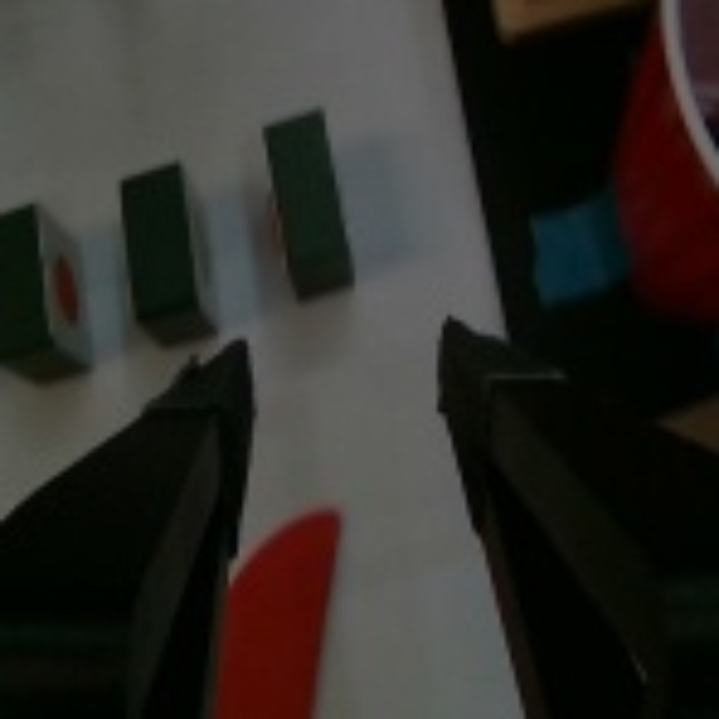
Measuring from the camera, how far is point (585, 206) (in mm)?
271

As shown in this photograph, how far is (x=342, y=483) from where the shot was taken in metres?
0.260

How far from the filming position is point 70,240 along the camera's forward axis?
0.876ft

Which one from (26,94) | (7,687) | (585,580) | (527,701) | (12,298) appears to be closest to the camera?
(7,687)

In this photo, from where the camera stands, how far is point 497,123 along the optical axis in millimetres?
276

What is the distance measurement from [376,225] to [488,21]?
0.239ft

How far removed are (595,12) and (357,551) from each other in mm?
168

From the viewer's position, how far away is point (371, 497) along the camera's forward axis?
0.851 feet

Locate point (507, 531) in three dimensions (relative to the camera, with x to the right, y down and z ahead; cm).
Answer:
(2.3, 2.0, 12.2)

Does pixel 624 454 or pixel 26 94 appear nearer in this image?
pixel 624 454

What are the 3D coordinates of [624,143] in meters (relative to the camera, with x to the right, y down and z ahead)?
(0.085, -0.052, 0.246)

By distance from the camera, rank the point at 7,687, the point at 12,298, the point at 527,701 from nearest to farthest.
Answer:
the point at 7,687 < the point at 527,701 < the point at 12,298

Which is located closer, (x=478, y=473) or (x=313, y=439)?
(x=478, y=473)

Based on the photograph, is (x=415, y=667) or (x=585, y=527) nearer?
(x=585, y=527)

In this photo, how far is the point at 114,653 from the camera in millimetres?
71

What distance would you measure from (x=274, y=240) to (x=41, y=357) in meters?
0.086

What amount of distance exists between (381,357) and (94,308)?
10.5cm

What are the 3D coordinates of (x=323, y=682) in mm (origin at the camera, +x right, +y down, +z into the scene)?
(-12, 78, 251)

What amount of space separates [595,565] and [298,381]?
184mm

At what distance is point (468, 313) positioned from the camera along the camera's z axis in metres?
0.268

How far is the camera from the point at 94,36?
0.288m

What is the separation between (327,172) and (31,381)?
0.118 m

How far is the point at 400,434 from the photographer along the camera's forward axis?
26.2 cm
